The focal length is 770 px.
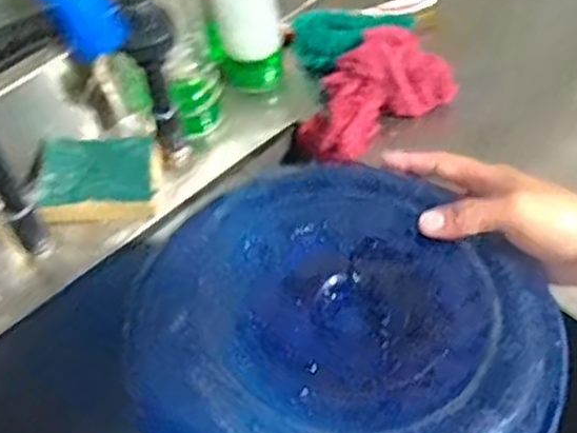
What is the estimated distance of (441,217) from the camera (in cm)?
45.4

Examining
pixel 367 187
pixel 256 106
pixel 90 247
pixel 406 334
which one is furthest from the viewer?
pixel 256 106

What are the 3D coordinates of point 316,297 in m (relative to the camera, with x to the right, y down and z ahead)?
(0.016, 0.046, 0.437)

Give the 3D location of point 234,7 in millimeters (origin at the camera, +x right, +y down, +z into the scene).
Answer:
(-47, -186, 721)

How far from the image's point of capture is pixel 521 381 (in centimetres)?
40.0

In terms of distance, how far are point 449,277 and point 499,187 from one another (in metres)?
0.072

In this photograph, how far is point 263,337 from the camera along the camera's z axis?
0.414m

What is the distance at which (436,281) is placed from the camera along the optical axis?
444 mm

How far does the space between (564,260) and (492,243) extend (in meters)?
0.043

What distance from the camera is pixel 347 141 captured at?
2.340 ft

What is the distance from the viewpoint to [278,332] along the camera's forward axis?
0.418 metres

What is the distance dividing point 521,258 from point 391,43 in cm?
33.8

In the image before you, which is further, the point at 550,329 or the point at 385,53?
the point at 385,53

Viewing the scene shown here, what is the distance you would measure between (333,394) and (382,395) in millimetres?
26

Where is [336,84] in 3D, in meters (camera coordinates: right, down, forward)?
(0.046, -0.122, 0.737)

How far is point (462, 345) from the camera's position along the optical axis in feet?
1.370

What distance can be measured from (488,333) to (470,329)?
0.010 metres

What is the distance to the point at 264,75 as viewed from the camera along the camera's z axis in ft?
2.585

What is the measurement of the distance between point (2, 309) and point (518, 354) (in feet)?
1.415

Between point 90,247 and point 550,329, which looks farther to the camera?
point 90,247

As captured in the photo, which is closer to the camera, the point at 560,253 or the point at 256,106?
the point at 560,253

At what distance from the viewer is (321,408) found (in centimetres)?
38.9

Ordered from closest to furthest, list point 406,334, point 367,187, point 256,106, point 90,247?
1. point 406,334
2. point 367,187
3. point 90,247
4. point 256,106
